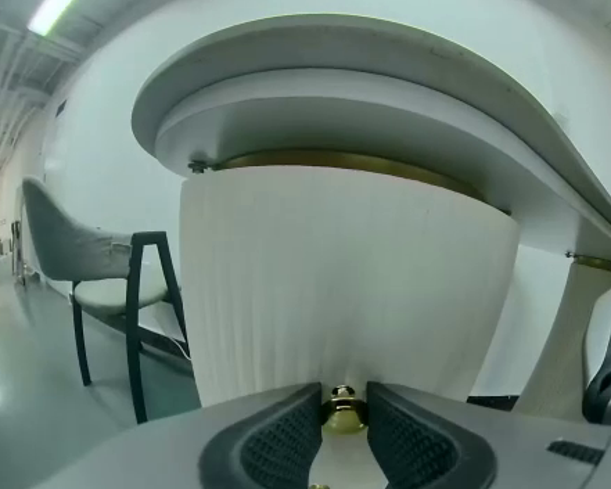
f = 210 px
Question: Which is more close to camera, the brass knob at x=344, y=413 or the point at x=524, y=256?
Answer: the brass knob at x=344, y=413

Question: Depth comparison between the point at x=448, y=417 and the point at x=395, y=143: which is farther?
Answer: the point at x=395, y=143

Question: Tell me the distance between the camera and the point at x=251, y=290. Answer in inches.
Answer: 4.4 in

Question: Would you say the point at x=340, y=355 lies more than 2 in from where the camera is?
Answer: yep

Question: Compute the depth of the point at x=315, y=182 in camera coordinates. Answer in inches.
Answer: 4.0 in

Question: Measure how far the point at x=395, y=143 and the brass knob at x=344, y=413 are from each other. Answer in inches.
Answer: 6.3 in

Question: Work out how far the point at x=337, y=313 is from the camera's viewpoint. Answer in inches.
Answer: 3.9 in

